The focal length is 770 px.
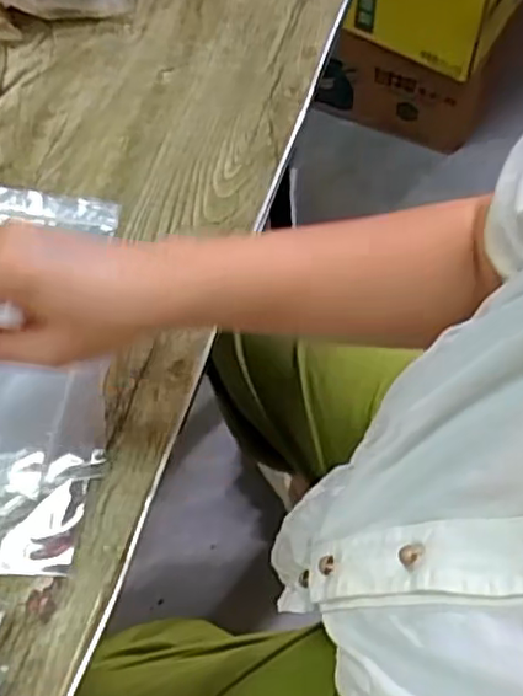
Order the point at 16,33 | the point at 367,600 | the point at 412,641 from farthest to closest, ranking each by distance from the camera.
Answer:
the point at 16,33
the point at 367,600
the point at 412,641

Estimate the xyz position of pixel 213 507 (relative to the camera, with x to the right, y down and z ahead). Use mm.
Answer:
(-68, 249, 1194)

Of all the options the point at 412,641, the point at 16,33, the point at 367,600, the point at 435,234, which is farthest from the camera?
the point at 16,33

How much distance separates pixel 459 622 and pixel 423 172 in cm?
135.6

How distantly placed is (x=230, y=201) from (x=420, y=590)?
1.194ft

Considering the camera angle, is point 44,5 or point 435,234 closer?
point 435,234

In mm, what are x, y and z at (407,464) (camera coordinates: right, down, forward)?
(66, 52, 334)

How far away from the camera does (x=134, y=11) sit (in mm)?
685

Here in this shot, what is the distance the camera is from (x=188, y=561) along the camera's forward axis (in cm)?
117.2

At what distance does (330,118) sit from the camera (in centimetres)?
147.9

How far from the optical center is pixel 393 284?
17.01 inches

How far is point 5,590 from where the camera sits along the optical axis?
0.453 metres

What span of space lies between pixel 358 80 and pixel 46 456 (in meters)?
1.115

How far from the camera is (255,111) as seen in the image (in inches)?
24.52

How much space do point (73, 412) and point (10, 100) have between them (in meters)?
0.287

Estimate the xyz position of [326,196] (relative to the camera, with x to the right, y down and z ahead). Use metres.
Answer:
(0.137, -0.299, 1.529)

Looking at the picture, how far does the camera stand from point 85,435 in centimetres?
49.9

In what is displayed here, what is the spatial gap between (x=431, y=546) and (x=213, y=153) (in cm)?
39.0

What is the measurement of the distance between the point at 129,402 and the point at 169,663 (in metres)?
0.275

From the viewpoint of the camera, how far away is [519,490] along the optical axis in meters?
0.281

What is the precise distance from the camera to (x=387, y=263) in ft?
1.426

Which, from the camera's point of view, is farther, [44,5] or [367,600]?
[44,5]

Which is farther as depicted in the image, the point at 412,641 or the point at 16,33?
the point at 16,33
